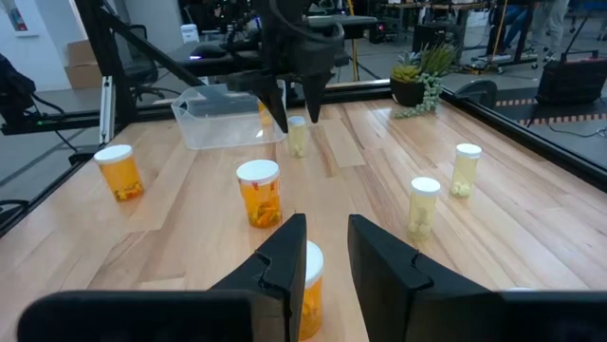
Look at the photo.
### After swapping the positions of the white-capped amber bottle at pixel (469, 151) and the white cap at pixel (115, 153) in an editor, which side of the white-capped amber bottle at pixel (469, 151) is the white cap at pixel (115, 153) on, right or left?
right

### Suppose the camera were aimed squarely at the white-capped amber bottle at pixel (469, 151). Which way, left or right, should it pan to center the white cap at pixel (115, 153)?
left

